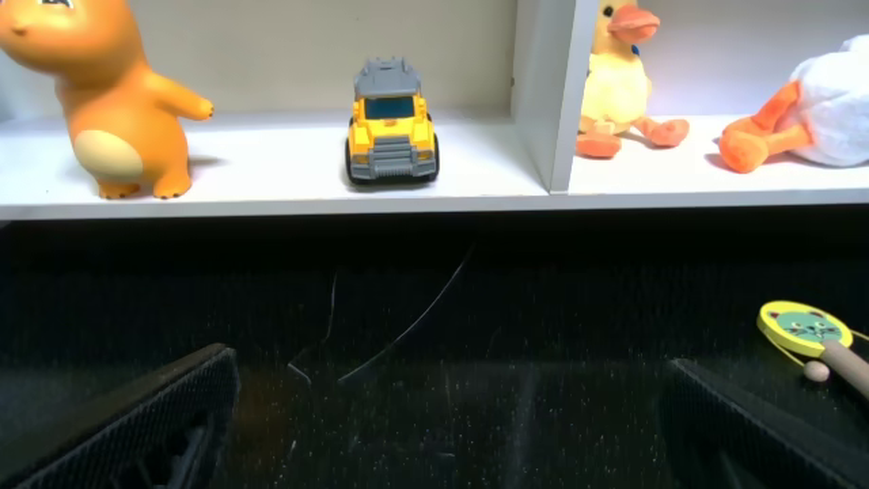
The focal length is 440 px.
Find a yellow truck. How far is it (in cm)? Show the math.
Pixel: (390, 150)
Edges: (350, 122), (430, 119)
Size in the image = sqrt((430 - 350)^2 + (122 - 119)^2) = 80 px
Physical size: about 5.3 cm
Distance from the camera = focal length * physical size / size in the image = 440 * 5.3 / 80 = 29.1 cm
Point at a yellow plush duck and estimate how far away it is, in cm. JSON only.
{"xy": [617, 82], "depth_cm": 33.5}
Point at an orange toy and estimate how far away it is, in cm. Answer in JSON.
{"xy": [71, 38], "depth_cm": 24.5}
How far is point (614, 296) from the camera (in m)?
0.348
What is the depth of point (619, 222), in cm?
43.7
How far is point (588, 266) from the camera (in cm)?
38.1
